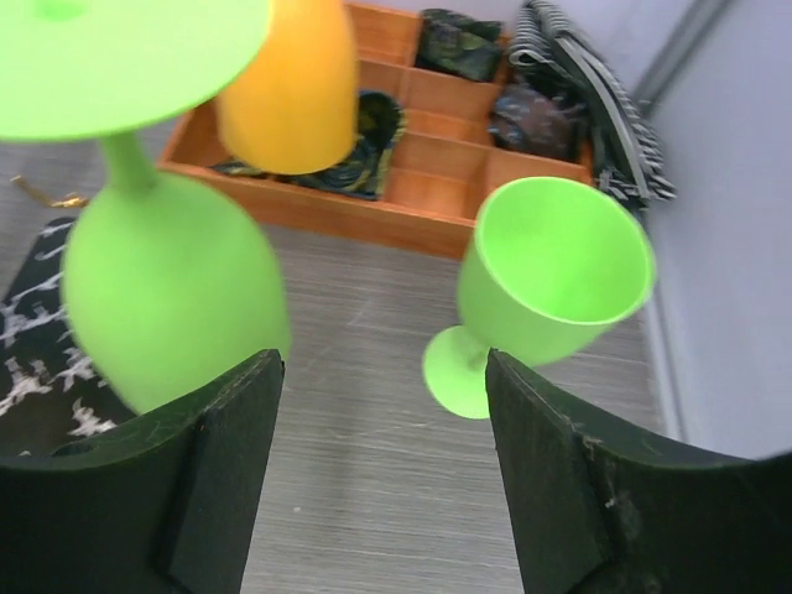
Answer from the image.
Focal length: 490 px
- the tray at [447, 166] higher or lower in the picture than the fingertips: higher
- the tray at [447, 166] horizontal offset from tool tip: right by 54 mm
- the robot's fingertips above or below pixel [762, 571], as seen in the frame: above
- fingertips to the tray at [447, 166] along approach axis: 290 mm
